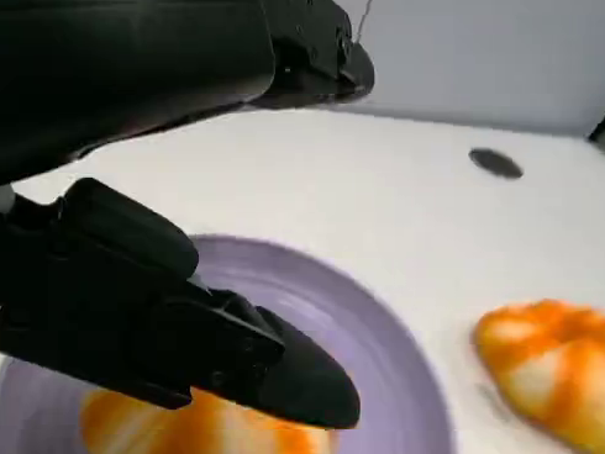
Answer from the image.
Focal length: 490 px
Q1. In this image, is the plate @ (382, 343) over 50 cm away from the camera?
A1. No

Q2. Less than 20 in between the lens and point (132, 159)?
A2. Yes

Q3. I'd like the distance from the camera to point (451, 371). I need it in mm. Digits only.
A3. 281

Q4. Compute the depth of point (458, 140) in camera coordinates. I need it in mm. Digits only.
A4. 498

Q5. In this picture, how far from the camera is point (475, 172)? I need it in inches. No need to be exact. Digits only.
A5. 18

